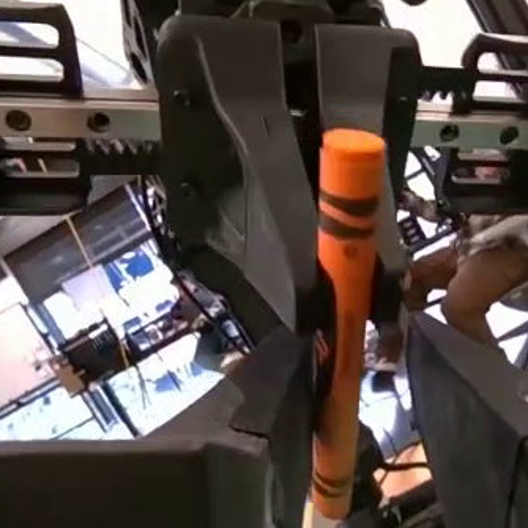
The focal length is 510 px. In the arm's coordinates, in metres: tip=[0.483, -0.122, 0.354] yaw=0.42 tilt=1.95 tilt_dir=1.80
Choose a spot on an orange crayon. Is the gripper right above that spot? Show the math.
Orange crayon: pixel (352, 158)
Where the gripper would land: (360, 337)
Offset right in the image: about 0.012 m
Offset up in the image: about -0.027 m, ignoring height (the point only appears above the landing spot because of the viewpoint)
Image right, in the arm's axes = (cos(yaw), sin(yaw)) = (cos(0.42), sin(0.42)) = (0.913, 0.408)
Image up, in the arm's axes = (-sin(yaw), cos(yaw)) = (-0.408, 0.913)
Move = offset right * image right + offset up * image up = 0.012 * (0.913, 0.408) + (-0.027) * (-0.408, 0.913) = (0.022, -0.020) m
Target = tip + move = (0.483, -0.122) + (0.022, -0.020) = (0.505, -0.142) m
Length of the move = sqrt(0.022^2 + (-0.020)^2) = 0.030 m
Lined up (within 0.02 m)? 0.030 >= 0.02, so no
